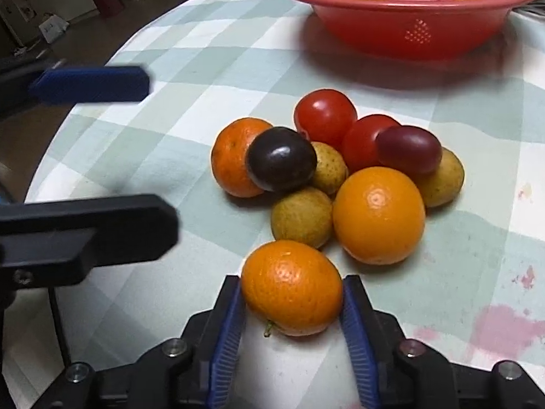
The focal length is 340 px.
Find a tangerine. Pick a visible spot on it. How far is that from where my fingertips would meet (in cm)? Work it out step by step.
Where the fingertips would meet: at (294, 293), depth ≈ 12.9 cm
Tangerine: at (379, 204), depth ≈ 11.3 cm
Forward = object depth − fingertip depth = 11.3 − 12.9 = -1.6 cm
Right of the fingertips ≈ 2.9 cm
Down from the fingertips ≈ -3.5 cm
Distance = √(forward² + right² + down²) = √((-1.6)² + 2.9² + (-3.5)²) = 4.8 cm
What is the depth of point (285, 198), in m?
0.133
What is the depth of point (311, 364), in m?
0.116
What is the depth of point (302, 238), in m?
0.128
